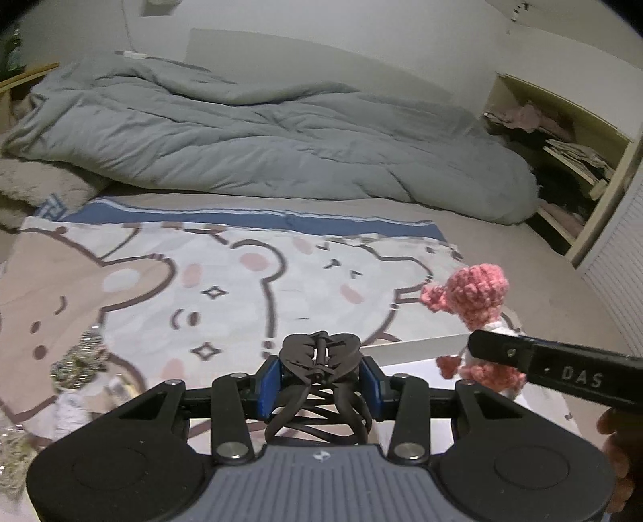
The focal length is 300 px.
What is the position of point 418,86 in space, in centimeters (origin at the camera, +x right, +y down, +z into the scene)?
(43.1, -92.3, 105.0)

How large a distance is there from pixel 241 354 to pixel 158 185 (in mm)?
476

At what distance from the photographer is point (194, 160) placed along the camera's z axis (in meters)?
0.594

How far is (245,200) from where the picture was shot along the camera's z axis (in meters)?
0.658

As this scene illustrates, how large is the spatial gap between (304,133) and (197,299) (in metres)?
0.630

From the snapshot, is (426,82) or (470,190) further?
(426,82)

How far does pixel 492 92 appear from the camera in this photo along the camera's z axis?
1.101m

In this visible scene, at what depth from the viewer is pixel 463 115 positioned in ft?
3.339

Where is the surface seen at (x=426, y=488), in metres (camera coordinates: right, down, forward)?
(0.021, 0.039, 0.048)

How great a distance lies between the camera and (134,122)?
50.9 centimetres

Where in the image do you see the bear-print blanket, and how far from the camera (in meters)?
(225, 281), 0.444 meters

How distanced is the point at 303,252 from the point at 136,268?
0.955ft

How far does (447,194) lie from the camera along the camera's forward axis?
865mm

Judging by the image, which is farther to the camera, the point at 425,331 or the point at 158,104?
the point at 158,104

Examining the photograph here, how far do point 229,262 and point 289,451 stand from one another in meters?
0.445

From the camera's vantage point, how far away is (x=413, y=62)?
0.971 metres

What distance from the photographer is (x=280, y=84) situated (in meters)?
0.833

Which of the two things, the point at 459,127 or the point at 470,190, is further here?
the point at 459,127
